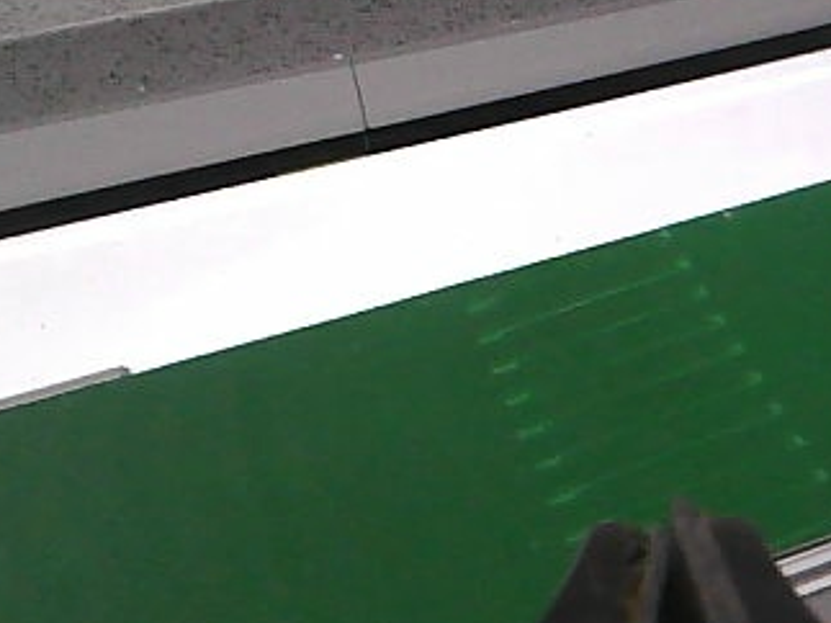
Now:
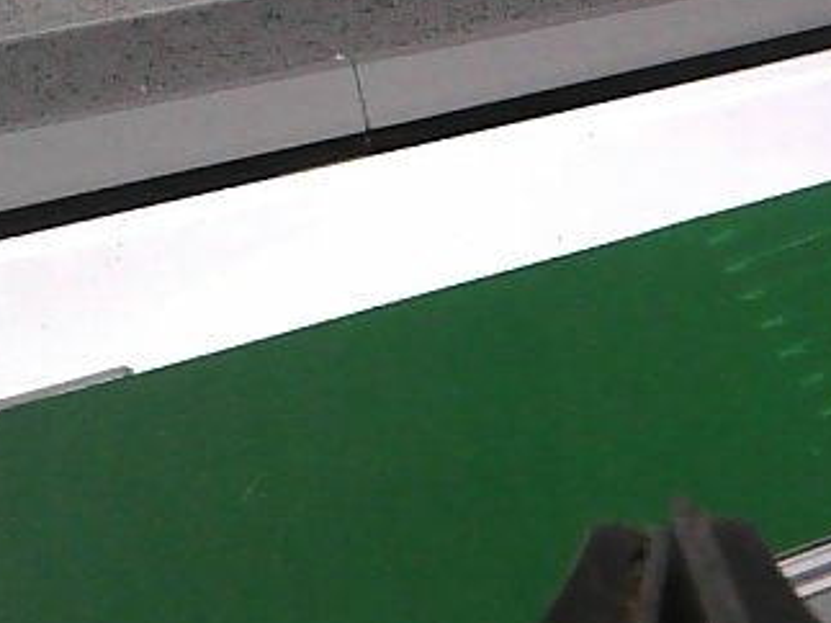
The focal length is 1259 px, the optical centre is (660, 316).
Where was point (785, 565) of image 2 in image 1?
[784, 564]
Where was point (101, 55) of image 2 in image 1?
[99, 55]
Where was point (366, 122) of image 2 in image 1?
[364, 121]
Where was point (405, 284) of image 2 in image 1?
[402, 285]
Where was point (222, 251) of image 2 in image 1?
[220, 250]
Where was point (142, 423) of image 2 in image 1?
[140, 424]
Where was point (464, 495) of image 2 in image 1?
[461, 496]
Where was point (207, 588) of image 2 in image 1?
[204, 588]
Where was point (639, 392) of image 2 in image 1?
[635, 393]
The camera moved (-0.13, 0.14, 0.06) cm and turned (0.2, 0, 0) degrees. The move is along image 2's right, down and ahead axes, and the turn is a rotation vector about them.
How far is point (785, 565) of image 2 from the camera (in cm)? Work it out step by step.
Match in image 1: (784, 564)
Lens distortion: small
With the camera's turn undone = (784, 564) rotated by (-0.2, 0, 0) degrees = (784, 569)
Parallax in y = 569 - 565 = 4 px, too small to triangulate
Depth ≈ 35.7 cm
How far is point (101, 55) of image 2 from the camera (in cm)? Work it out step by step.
Match in image 1: (99, 55)
Lens distortion: small
With the camera's turn undone = (99, 55) rotated by (-0.2, 0, 0) degrees = (99, 60)
Parallax in y = 60 - 55 = 5 px, too small to triangulate
Depth ≈ 53.3 cm
